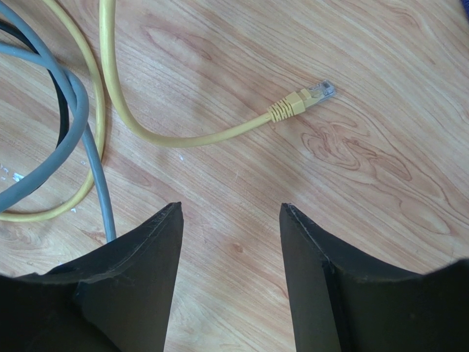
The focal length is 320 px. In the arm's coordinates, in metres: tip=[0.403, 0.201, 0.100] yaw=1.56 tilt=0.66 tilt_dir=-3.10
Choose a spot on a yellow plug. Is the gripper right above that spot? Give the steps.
Yellow plug: at (292, 105)
Where the gripper would land: (236, 174)
Gap right in the picture ≈ 0.037 m
Gap up in the picture ≈ 0.047 m
Picture right, in the arm's axes = (cos(yaw), sin(yaw)) = (cos(1.56), sin(1.56)) = (0.011, 1.000)
Picture up, in the arm's axes = (-sin(yaw), cos(yaw)) = (-1.000, 0.011)
Move = gap right * picture right + gap up * picture up = 0.037 * (0.011, 1.000) + 0.047 * (-1.000, 0.011) = (-0.047, 0.038) m
Goal = tip + move = (0.403, 0.201) + (-0.047, 0.038) = (0.356, 0.239) m
Length of the move = sqrt((-0.047)^2 + 0.038^2) = 0.060 m
Lined up (within 0.02 m)? 0.060 >= 0.02, so no
